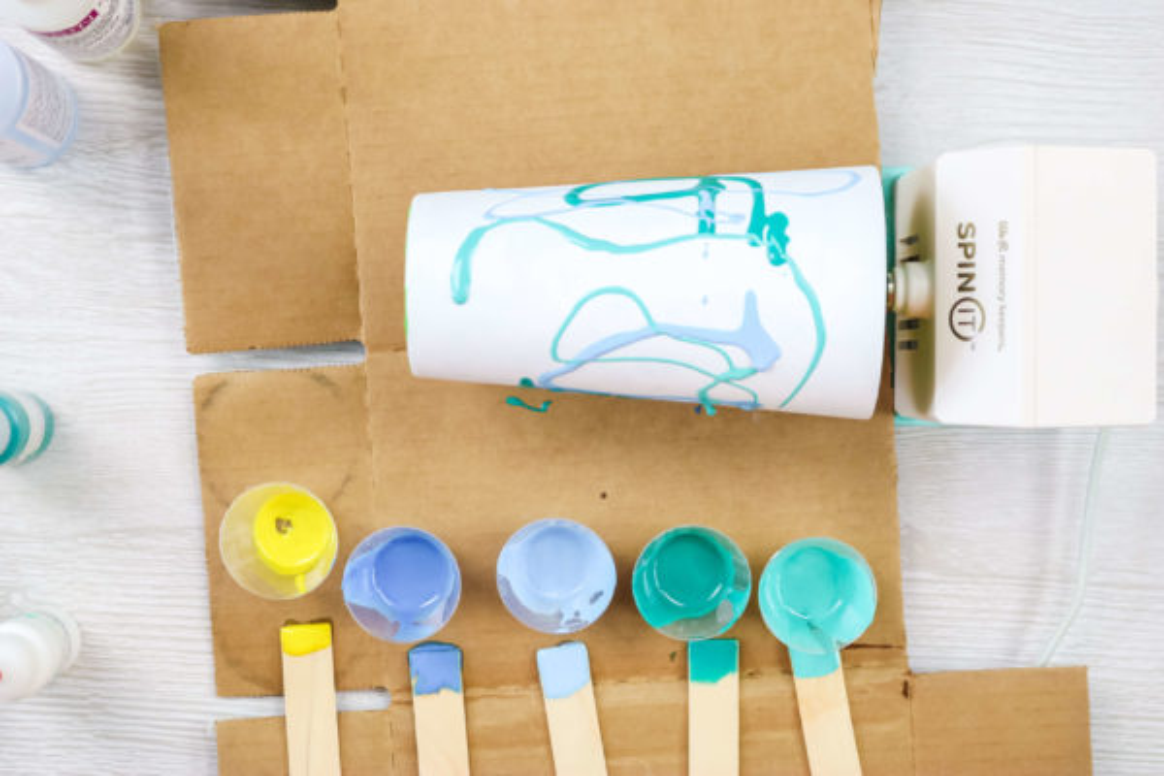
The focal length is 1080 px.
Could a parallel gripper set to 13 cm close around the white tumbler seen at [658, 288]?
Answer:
Yes
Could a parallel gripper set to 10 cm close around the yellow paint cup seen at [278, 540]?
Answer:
Yes
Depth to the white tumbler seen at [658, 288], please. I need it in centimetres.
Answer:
37.1
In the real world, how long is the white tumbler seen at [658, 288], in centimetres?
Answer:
16.6
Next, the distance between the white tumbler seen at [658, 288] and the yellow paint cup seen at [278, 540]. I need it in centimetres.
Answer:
18.8
